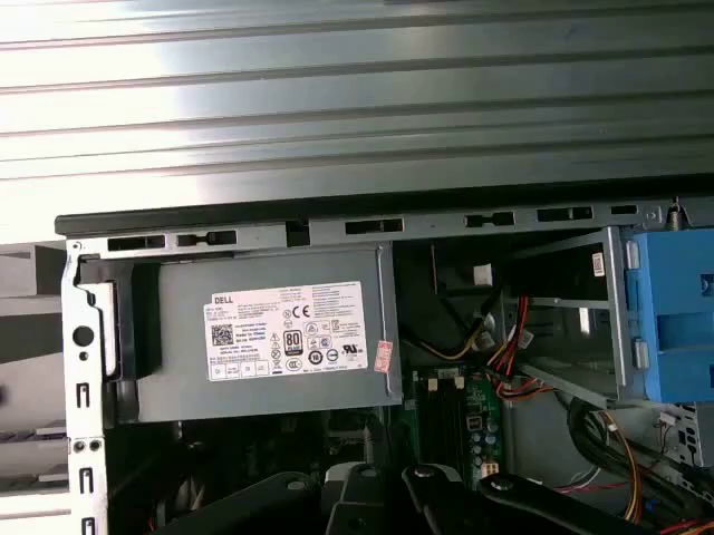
The depth offset of the surface at (555, 30) relative to the small pink sticker at (382, 356) is 6.8 inches.
Along the camera's viewing axis, the white sticker at (285, 332) is 8.4 inches out.
From the lens, the surface at (590, 320) is about 14.3 inches away.
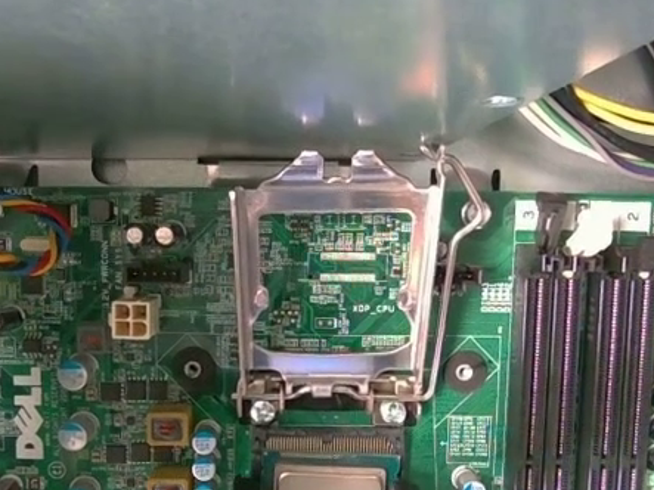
The depth offset of the surface at (626, 399) relative to the surface at (335, 33) is 3.9 inches.
Along the camera's viewing axis, the motherboard at (105, 363) is 6.0 inches out.
From the lens, the surface at (405, 442) is about 6.4 inches away.
